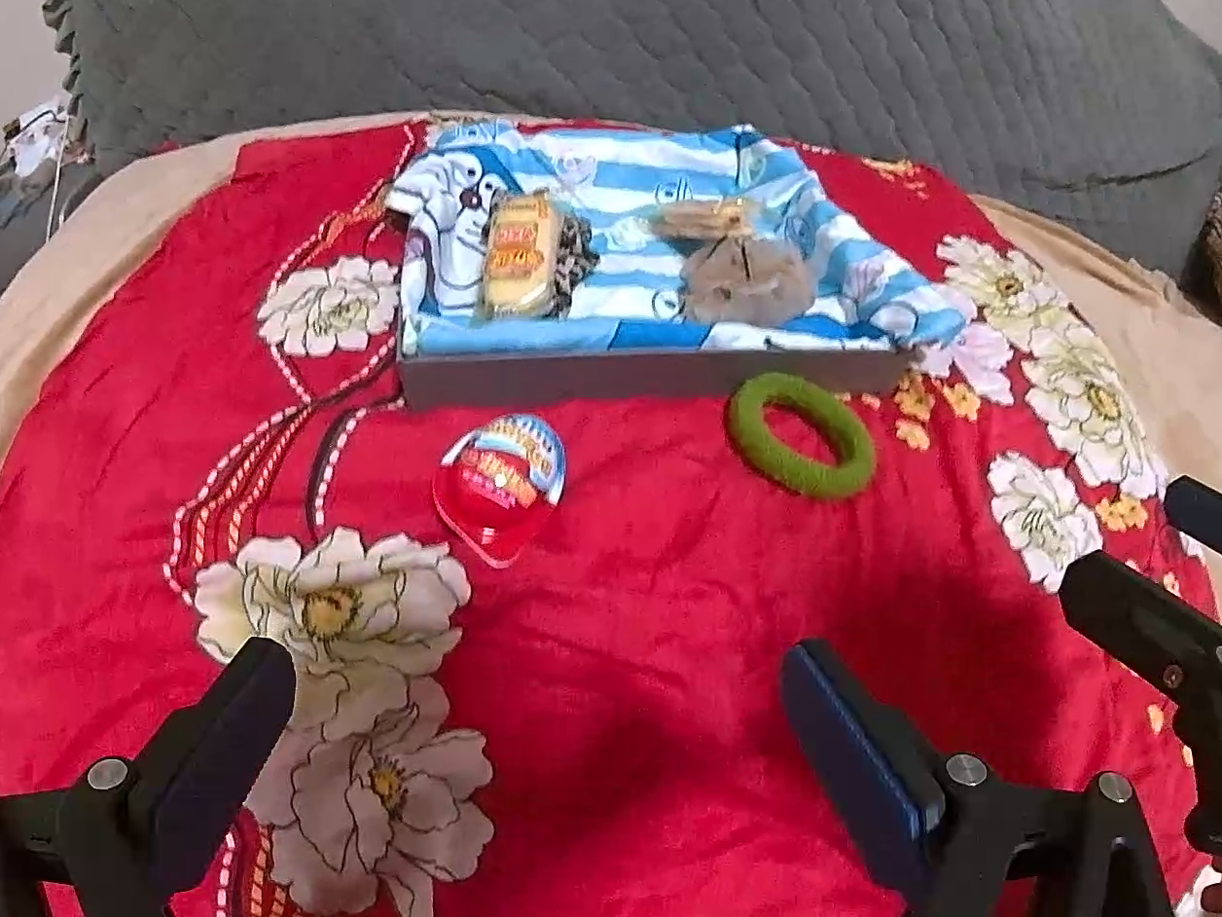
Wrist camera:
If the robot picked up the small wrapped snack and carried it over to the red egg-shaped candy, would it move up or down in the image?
Down
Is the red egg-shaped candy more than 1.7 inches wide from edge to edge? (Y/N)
Y
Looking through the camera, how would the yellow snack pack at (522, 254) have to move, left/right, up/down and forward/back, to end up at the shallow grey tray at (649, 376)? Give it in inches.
Right by 2.6 inches / down by 2.9 inches / back by 0.7 inches
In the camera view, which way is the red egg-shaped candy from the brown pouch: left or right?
Left
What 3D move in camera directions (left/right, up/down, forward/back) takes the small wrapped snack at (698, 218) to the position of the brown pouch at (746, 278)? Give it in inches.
Right by 0.8 inches / down by 2.1 inches / back by 1.2 inches
